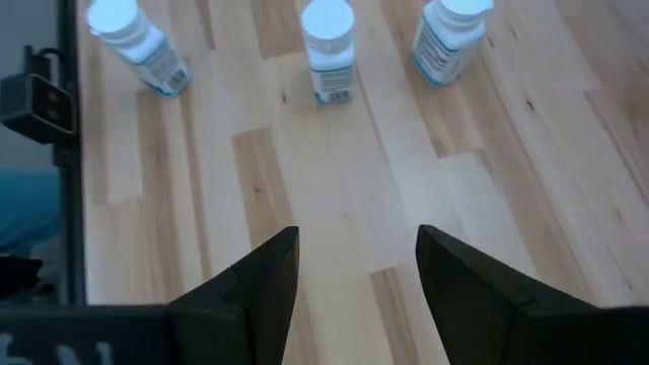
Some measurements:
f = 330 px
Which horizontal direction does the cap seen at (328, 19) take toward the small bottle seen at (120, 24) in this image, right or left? left
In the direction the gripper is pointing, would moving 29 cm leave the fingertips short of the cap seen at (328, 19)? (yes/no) no
